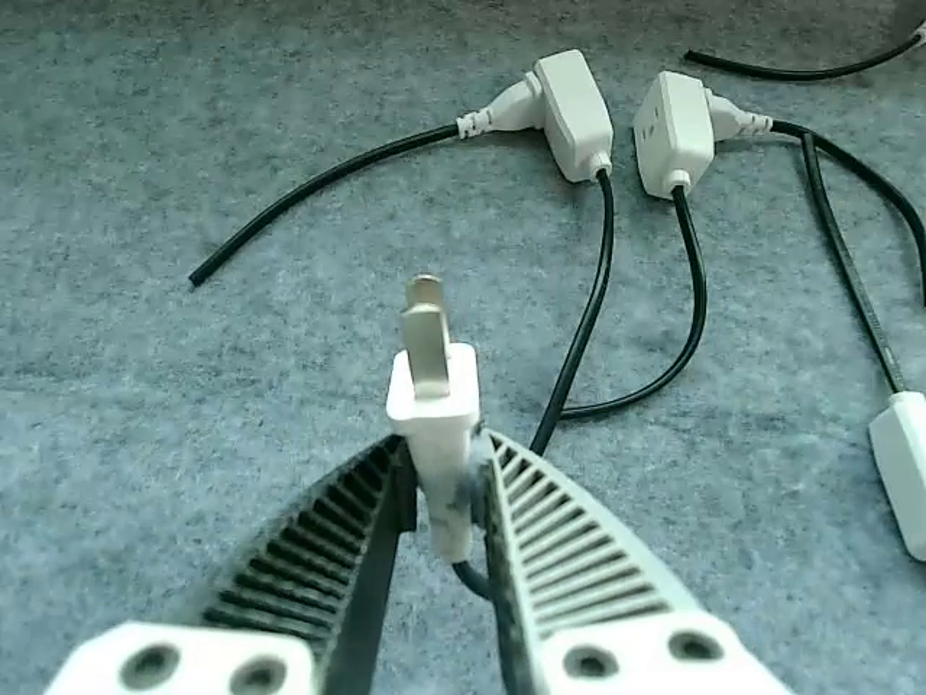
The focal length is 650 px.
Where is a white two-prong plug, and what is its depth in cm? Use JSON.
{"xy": [431, 401], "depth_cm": 11.4}
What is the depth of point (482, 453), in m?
0.12
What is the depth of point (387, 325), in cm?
23.4
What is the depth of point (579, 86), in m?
0.27
